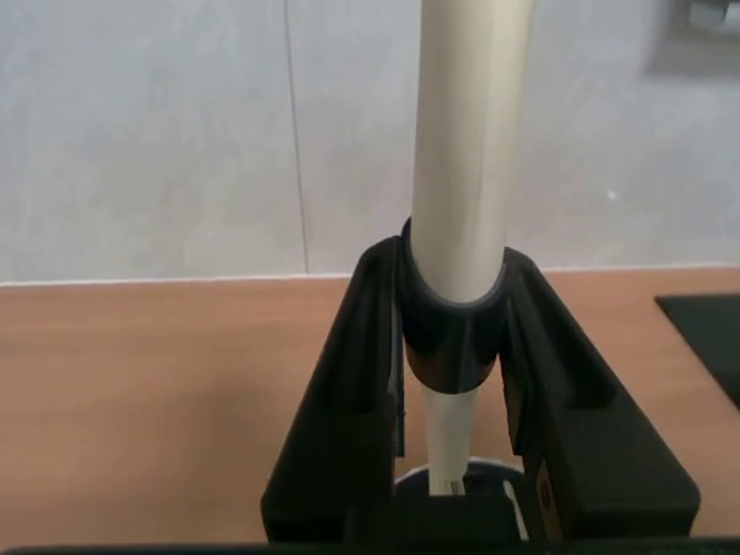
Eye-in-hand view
1. Depth of the spot at pixel column 165, row 210 from the viewer? Tell me briefly.
Around 58.8 centimeters.
2. Along the viewing direction, how far away is the spot at pixel column 150, row 153? Answer in a sentence.
That's 54.4 centimeters.
3. Tell me the distance between the camera and the spot at pixel column 158, row 433. Tell me briefly.
44.8 centimeters.
4. I'd like to know which is nearer the camera: the spot at pixel column 660, row 227 or the spot at pixel column 113, row 498. Tell me briefly.
The spot at pixel column 113, row 498, it seems.
5. The spot at pixel column 11, row 332 is how far from the camera? Tell me briefly.
55.5 centimeters from the camera.
